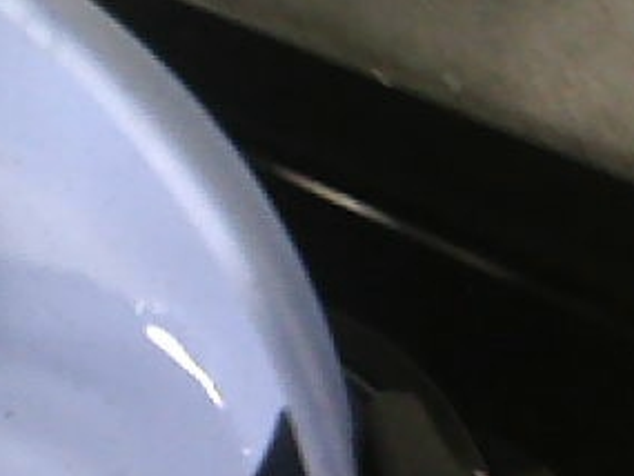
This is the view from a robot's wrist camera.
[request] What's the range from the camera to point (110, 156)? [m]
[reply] About 0.129 m.
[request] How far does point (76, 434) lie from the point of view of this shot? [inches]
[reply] About 5.9 in.
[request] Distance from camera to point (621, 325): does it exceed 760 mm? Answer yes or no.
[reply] No.
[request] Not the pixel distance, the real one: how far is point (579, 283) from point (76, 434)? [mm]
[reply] About 205 mm.
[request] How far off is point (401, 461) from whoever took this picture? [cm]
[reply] About 9.8 cm.
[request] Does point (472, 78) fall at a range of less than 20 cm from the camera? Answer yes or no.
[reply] No.
